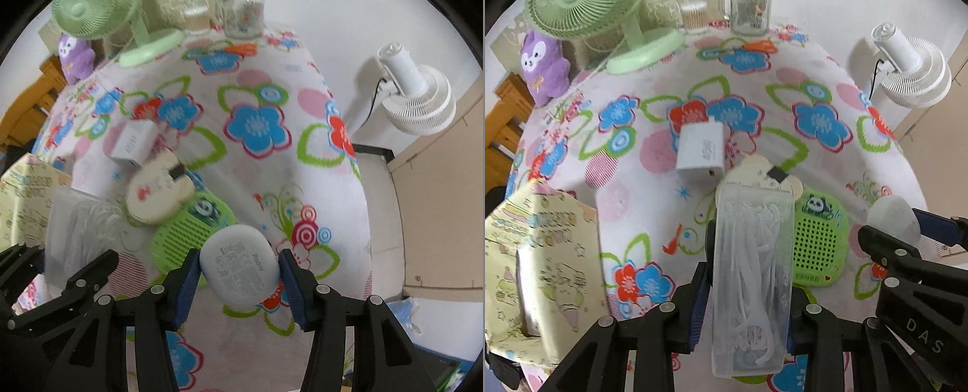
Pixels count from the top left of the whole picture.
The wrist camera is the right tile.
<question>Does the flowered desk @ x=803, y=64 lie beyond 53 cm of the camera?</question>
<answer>No.</answer>
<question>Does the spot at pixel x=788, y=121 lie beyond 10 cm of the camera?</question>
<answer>Yes.</answer>
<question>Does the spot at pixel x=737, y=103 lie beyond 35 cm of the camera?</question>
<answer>No.</answer>
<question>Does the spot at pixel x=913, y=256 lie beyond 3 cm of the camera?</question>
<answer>Yes.</answer>
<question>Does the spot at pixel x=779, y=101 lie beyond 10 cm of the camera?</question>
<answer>Yes.</answer>
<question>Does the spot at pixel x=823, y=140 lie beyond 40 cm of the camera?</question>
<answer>No.</answer>
